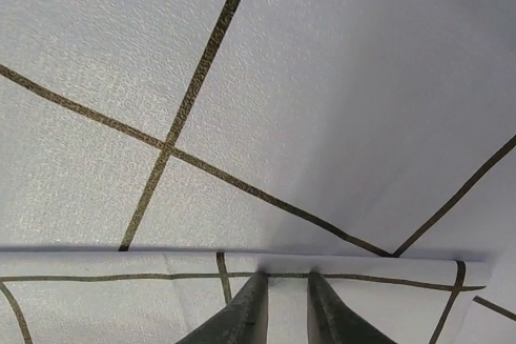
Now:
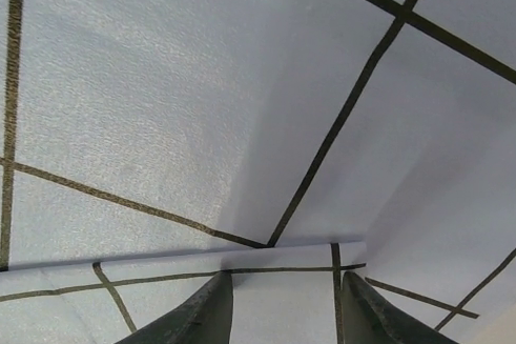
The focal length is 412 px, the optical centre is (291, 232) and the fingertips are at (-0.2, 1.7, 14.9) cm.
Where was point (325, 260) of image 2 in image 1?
[447, 278]
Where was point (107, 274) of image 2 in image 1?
[228, 264]
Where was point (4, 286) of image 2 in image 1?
[121, 266]
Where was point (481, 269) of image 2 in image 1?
out of view
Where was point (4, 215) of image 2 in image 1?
[144, 197]
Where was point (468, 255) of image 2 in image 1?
out of view
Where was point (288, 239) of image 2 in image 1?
[415, 251]
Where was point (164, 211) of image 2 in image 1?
[304, 212]
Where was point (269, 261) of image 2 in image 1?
[390, 269]
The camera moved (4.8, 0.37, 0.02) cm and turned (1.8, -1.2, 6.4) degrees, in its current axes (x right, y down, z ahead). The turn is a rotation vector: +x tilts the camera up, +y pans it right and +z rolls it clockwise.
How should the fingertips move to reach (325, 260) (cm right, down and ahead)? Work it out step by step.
Match in image 1: (447, 278)
Lens distortion: small
Corrected for the turn = (447, 278) rotated by (-1.8, 1.2, -6.4) degrees = (462, 273)
Parallax in x = 462 - 325 = 137 px
Pixels from centre = 462 - 291 = 171 px
Depth = (focal length × move right - pixels from centre × move ahead) / parallax = (412 × 4.8 - 171 × 0.02) / 137 = (1977.6 - 3.42) / 137 = 1974.18 / 137 = 14.4 cm
Right of the camera = (x - centre x) × depth / focal length = (325 - 291) × 14.4 / 412 = 1.2 cm
Down from the camera = (y - centre y) × depth / focal length = (260 - 232) × 14.4 / 412 = 1.0 cm
Offset = (right, down, depth) - fingertips = (1.2, 1.0, 14.4) - (-0.2, 1.7, 14.9) = (1.4, -0.7, -0.5) cm
Would closing now pinch that exact spot? yes
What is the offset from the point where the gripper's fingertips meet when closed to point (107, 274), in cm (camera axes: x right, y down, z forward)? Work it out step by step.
Match in image 1: (228, 264)
Lens distortion: small
Corrected for the turn = (228, 264) rotated by (-1.8, 1.2, -6.4) degrees = (241, 283)
Parallax in x = 241 - 107 = 134 px
Pixels from centre = 241 - 291 = -50 px
Depth = (focal length × move right - pixels from centre × move ahead) / parallax = (412 × 4.8 - (-50) × 0.02) / 134 = (1977.6 - (-1)) / 134 = 1978.6 / 134 = 14.8 cm
Right of the camera = (x - centre x) × depth / focal length = (107 - 291) × 14.8 / 412 = -6.6 cm
Down from the camera = (y - centre y) × depth / focal length = (274 - 232) × 14.8 / 412 = 1.5 cm
Offset = (right, down, depth) - fingertips = (-6.6, 1.5, 14.8) - (-0.2, 1.7, 14.9) = (-6.4, -0.2, -0.1) cm
Would closing now pinch that exact spot? no
